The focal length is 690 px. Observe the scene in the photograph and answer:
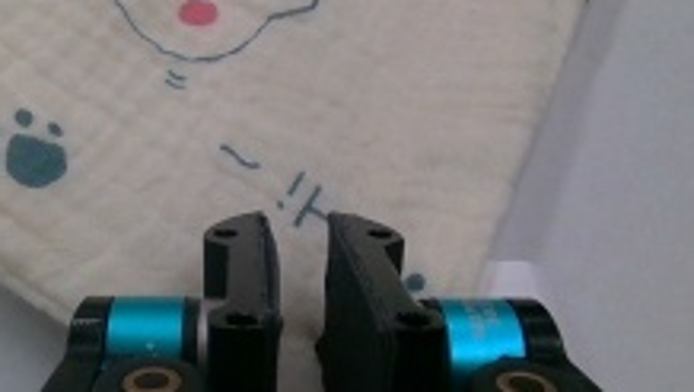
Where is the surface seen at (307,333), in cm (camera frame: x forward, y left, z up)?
(9.7, 0.6, -1.9)

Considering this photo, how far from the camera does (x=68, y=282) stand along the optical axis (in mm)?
93

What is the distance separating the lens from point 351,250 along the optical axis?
3.57 inches

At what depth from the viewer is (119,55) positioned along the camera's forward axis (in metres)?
0.120

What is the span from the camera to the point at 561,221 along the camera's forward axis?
5.47 inches

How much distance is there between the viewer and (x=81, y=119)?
10.5 cm

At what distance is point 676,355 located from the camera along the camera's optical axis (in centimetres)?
12.7

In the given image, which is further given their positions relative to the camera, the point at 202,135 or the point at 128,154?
the point at 202,135

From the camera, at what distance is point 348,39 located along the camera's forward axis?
152 mm

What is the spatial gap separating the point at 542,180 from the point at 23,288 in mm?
99

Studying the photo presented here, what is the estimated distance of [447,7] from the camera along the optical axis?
16.6 cm

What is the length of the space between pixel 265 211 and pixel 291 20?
0.186 ft

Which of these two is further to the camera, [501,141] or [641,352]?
[501,141]

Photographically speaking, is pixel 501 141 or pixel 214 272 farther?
pixel 501 141

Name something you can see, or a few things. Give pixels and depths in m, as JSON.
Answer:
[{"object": "cloth", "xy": [192, 65], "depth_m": 0.135}]

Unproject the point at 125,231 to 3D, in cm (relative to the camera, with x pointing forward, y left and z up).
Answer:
(9.7, 3.2, -0.5)

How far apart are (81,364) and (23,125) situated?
4.3cm

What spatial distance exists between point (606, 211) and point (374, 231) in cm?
6.5
